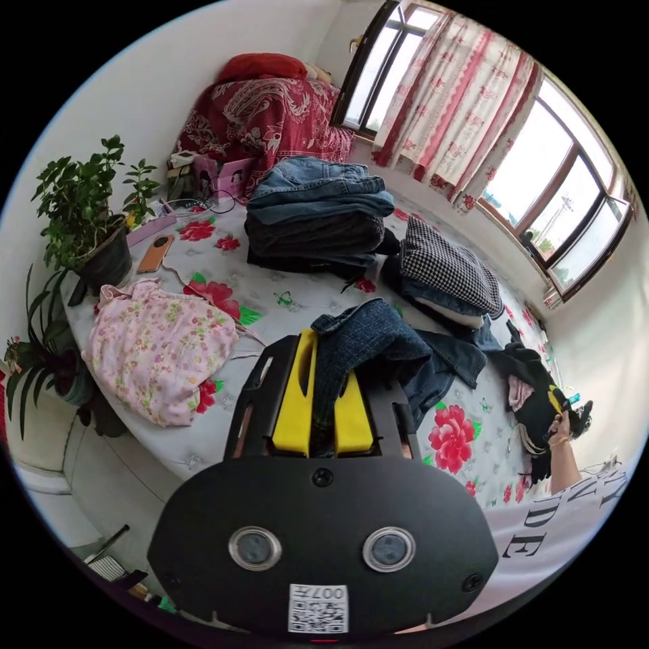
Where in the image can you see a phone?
(154, 245)

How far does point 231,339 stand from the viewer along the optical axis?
15.73 inches

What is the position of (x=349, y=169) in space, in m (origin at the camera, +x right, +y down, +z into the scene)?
(0.071, -0.505, 0.471)

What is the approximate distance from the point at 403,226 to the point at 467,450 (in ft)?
3.92

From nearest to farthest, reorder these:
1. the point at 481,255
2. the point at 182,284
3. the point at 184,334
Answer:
the point at 184,334 → the point at 182,284 → the point at 481,255

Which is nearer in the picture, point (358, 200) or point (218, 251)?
point (358, 200)

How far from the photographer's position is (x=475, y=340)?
25.32 inches

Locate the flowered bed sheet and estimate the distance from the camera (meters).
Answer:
[291, 301], 0.541 meters

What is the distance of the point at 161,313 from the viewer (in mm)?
340

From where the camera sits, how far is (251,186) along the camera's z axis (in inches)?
29.25

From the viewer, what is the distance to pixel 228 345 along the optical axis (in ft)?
1.29

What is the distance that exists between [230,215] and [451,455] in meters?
1.23

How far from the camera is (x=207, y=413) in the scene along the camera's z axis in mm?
333

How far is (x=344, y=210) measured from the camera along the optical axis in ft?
1.34

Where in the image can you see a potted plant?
(84, 216)

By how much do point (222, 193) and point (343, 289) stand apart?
757mm

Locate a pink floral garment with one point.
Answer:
[159, 345]

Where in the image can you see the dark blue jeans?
[378,338]

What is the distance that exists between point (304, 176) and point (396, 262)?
18.93 inches

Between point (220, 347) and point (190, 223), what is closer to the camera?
point (220, 347)

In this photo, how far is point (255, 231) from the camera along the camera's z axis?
0.46m

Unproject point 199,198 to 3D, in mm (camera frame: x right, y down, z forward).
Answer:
(-648, -666, 696)
